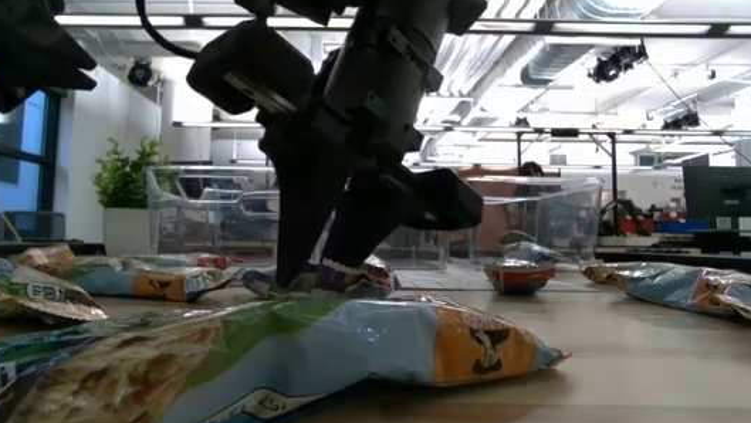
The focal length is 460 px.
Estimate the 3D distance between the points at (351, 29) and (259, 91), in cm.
8.4
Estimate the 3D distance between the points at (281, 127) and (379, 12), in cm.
9.1
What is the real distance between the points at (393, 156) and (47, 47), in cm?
32.5
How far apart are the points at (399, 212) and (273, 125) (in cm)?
10.4
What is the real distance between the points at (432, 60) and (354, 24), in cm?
5.1
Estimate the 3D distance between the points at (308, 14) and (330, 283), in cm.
15.7
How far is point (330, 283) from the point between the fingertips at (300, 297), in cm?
1.7
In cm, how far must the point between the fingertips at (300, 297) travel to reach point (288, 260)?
2.2
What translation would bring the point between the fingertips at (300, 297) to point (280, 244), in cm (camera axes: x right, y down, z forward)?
-1.0, -2.7, 0.2
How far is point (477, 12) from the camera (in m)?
0.29
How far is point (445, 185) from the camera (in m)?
0.28
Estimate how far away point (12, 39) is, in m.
0.38
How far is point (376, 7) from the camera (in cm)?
26.6
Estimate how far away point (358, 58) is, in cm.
25.4
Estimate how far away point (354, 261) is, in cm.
24.0
